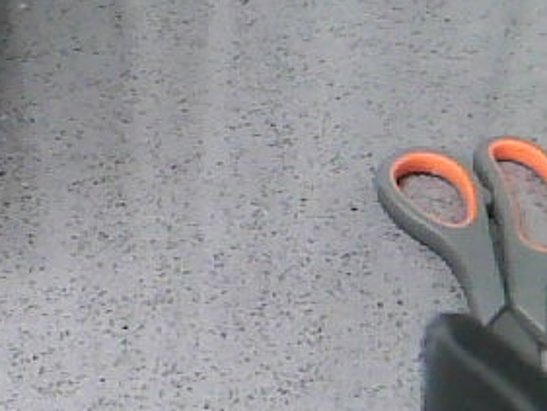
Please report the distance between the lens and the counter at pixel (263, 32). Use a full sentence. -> From the viewpoint of this photo, the counter at pixel (263, 32) is 48.0 cm away.
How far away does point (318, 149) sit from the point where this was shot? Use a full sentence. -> In camera coordinates, point (318, 149) has a depth of 41.9 cm.
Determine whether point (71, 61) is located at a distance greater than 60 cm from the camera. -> No.
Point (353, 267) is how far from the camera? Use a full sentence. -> From the lens, point (353, 267) is about 37.2 cm away.
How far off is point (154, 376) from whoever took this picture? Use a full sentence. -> The camera sees point (154, 376) at a depth of 32.7 cm.
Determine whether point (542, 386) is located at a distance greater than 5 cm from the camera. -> Yes.
